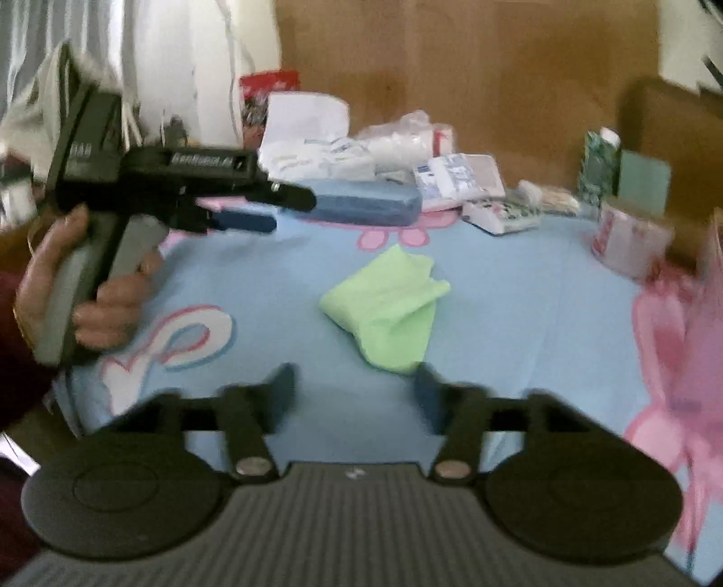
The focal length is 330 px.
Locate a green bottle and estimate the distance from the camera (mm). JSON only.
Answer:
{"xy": [598, 167], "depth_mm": 332}

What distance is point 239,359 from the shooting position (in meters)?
0.184

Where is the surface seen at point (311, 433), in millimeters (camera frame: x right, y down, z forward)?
(-20, 67, 143)

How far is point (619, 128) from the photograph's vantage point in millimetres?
331

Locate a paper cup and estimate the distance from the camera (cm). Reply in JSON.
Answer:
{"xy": [628, 239], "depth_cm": 21.5}

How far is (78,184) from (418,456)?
0.225 meters

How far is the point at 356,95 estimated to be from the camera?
576mm

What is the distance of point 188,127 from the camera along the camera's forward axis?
0.699 metres

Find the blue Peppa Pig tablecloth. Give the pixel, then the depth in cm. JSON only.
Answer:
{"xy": [519, 316], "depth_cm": 19.6}

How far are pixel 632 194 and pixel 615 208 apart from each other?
0.568ft

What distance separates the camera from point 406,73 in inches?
19.47

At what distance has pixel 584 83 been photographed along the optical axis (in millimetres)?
330

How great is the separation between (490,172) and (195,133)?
68.9cm

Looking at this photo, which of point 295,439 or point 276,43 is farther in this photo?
point 276,43

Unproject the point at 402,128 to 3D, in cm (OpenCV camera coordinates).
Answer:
(7.3, -24.2, 46.5)

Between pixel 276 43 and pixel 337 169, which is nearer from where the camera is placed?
pixel 337 169

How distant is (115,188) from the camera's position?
0.500 ft

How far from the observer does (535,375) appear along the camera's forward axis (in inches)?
6.12

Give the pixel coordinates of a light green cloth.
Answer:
(386, 307)

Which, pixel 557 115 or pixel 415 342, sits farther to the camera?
pixel 557 115

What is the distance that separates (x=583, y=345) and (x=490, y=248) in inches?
5.11
